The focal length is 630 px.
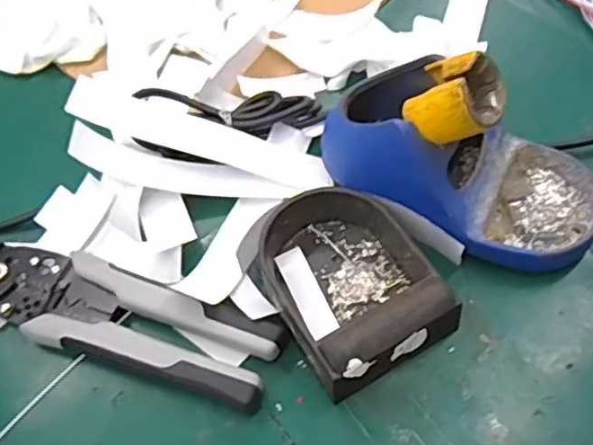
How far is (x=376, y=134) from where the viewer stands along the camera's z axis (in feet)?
1.058

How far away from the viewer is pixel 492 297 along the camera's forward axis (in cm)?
32.9

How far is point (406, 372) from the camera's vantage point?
311mm

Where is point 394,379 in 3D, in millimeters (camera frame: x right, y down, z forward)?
(50, 80, 309)

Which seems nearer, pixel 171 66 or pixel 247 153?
pixel 247 153

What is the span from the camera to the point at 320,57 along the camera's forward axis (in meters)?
0.425

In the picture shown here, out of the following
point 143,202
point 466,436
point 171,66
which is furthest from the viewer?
point 171,66

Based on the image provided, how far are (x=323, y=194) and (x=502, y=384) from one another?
5.38 inches

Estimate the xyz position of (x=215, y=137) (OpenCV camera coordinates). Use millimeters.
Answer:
(-46, -48, 383)

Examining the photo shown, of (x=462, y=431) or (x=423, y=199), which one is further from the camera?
(x=423, y=199)

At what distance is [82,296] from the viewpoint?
0.344m

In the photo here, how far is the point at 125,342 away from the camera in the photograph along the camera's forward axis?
31.9 cm

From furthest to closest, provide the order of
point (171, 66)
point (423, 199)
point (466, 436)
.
1. point (171, 66)
2. point (423, 199)
3. point (466, 436)

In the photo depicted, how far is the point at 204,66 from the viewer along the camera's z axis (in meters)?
0.431

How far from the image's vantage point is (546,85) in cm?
40.8

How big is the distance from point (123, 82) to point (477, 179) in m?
0.231

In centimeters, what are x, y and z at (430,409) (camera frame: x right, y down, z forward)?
(6.7, 9.2, 29.8)

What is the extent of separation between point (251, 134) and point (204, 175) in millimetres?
39

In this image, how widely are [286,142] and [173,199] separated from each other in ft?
0.248

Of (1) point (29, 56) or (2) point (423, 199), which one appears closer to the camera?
(2) point (423, 199)

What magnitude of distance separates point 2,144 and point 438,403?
314 mm

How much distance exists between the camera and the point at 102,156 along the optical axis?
0.359 m

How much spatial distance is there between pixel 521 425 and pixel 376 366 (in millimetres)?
77
